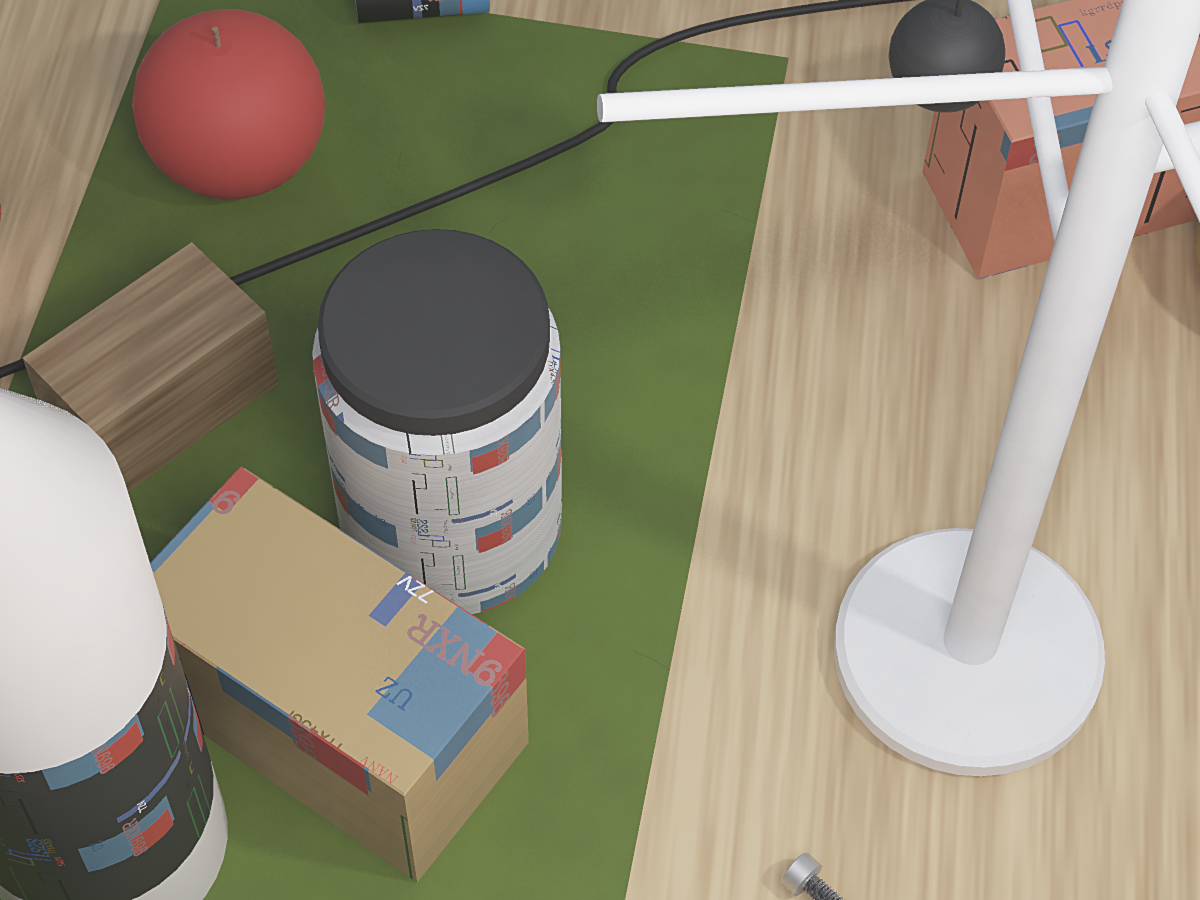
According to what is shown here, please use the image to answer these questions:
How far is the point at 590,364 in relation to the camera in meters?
0.99

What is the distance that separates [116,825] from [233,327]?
239 mm

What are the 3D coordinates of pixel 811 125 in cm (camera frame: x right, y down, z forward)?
(9.5, -14.6, 106.6)

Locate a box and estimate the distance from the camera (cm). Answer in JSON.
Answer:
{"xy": [340, 672], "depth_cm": 82.7}

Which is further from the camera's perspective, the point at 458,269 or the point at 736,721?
the point at 736,721

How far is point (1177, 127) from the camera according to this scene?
0.62 meters

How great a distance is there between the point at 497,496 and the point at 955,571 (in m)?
0.19

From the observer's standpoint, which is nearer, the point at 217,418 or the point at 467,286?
the point at 467,286

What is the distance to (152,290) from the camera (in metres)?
0.95

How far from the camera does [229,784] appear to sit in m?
0.89

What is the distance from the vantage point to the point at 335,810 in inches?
34.06

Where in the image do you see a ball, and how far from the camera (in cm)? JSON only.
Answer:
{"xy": [946, 45], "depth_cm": 79.3}

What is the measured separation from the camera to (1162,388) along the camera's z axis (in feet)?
3.25

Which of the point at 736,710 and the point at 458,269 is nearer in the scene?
the point at 458,269

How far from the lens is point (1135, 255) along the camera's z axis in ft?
3.37

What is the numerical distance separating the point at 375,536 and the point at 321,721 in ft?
0.30

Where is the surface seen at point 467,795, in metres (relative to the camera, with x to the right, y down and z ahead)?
(-0.049, 0.127, 0.866)

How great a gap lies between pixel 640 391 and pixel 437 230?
166mm

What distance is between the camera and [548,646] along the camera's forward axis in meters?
0.92
